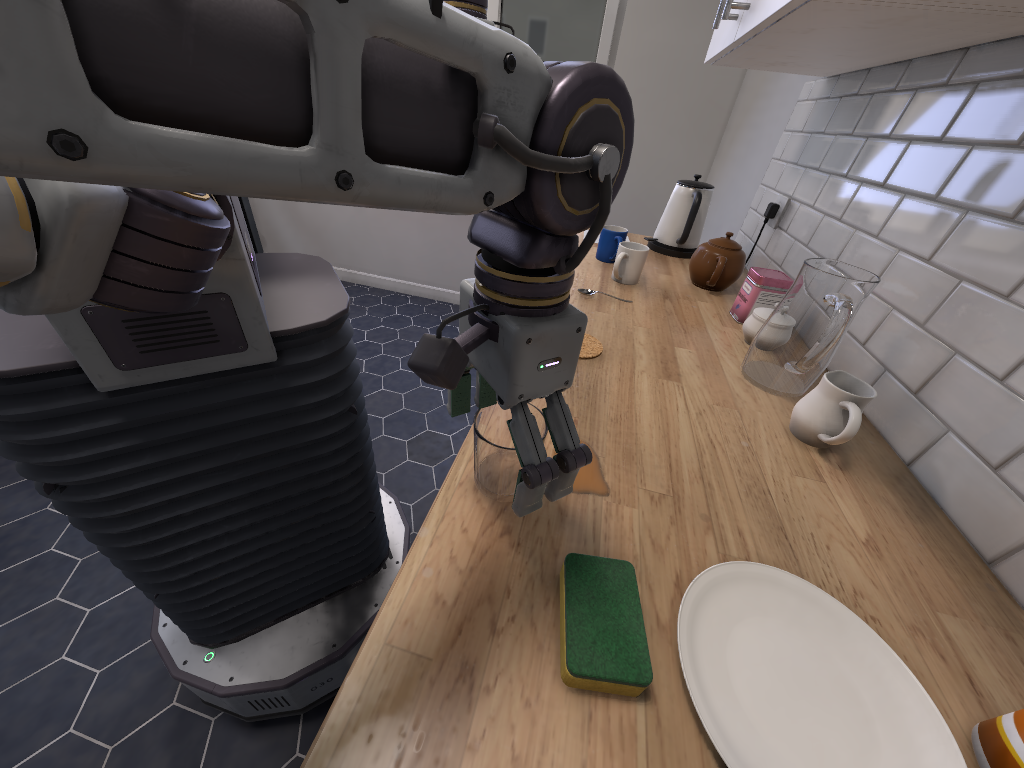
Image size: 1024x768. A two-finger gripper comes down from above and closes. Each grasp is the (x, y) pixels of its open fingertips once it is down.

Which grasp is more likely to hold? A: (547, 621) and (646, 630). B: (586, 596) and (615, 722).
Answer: A

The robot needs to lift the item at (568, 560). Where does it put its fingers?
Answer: [[546, 623], [650, 653]]

